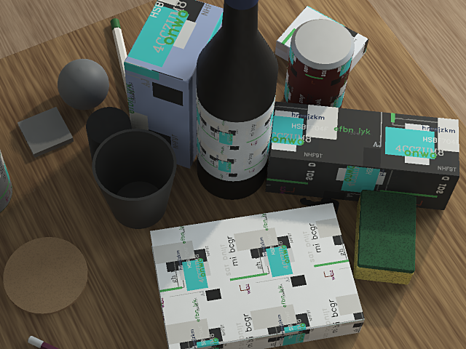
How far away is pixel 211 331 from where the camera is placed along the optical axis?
0.916 metres

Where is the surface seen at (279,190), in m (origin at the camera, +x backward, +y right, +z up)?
(-1.029, 0.050, -0.018)

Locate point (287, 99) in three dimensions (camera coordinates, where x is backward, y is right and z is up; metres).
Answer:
(-1.055, 0.060, 0.083)

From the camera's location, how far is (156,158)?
994 millimetres

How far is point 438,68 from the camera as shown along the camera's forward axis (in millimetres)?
2178

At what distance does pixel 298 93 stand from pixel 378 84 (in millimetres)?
134

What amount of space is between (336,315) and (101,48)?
0.431 metres

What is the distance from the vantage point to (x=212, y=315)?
0.924 meters

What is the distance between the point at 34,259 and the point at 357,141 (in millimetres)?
352

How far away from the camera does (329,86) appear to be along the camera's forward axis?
39.41 inches

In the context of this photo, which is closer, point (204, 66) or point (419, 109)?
point (204, 66)

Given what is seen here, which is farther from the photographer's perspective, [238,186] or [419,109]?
[419,109]

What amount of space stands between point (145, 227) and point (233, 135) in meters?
0.158

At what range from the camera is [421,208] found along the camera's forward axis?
3.382ft

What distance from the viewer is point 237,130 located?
2.992 ft

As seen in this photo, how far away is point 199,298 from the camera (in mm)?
933

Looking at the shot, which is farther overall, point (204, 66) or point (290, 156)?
point (290, 156)
